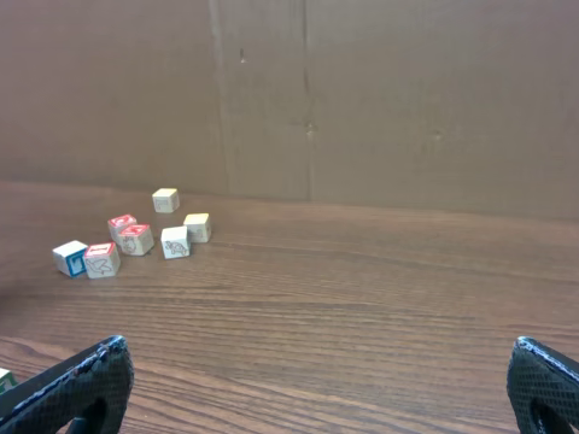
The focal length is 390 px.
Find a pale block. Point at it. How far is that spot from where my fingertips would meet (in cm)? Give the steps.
Where the fingertips would meet: at (316, 359), depth ≈ 9.5 cm
Pale block: at (68, 253), depth ≈ 45.6 cm
Ahead = object depth - fingertip depth = 45.6 - 9.5 = 36.1 cm
Right of the fingertips ≈ -29.2 cm
Down from the fingertips ≈ 1.0 cm
Straight-line distance = √(ahead² + right² + down²) = √(36.1² + (-29.2)² + 1.0²) = 46.4 cm
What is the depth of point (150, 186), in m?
0.734
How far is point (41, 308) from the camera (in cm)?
41.4
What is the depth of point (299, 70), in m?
0.572
